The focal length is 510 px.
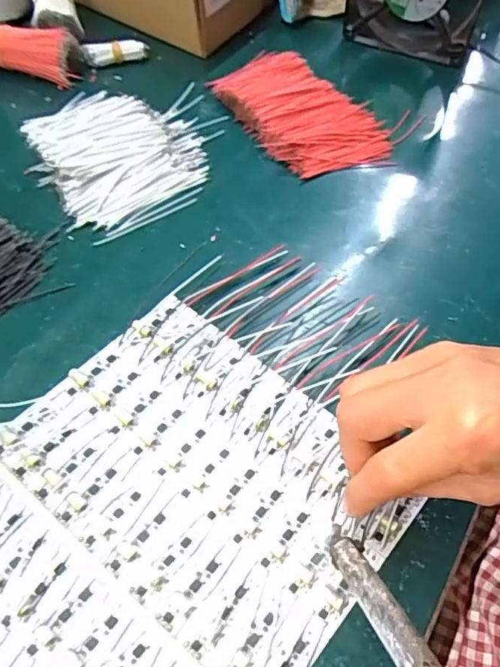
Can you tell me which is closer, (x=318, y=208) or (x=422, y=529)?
(x=422, y=529)

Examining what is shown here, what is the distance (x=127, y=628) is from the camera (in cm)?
22.0

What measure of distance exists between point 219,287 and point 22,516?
17.4cm

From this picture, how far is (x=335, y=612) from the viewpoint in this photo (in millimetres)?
220

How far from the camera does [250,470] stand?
264mm

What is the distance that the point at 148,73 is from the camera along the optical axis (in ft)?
1.632

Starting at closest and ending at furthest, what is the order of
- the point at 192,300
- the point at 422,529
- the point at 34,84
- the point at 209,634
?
1. the point at 209,634
2. the point at 422,529
3. the point at 192,300
4. the point at 34,84

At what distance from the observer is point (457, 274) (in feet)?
1.138

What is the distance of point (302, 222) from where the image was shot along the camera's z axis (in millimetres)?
377

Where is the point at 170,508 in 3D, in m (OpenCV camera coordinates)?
(-0.040, 0.089, 0.254)

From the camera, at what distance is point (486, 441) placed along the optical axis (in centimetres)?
17.4

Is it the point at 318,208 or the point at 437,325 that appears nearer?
the point at 437,325

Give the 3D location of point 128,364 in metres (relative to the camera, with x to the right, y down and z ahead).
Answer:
(-0.070, 0.019, 0.302)

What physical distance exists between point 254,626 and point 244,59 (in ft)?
1.585

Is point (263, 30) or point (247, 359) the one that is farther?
point (263, 30)

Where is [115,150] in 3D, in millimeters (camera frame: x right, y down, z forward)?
(-96, -131, 398)

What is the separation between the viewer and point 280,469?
0.862 feet

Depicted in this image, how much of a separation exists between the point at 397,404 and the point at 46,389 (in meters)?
0.199

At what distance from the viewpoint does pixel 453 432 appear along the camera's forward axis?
180 mm

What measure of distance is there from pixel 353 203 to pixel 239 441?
8.27 inches

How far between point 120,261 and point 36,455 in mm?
147

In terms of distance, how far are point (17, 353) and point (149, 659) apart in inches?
7.39

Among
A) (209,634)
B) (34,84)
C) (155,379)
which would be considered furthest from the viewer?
(34,84)
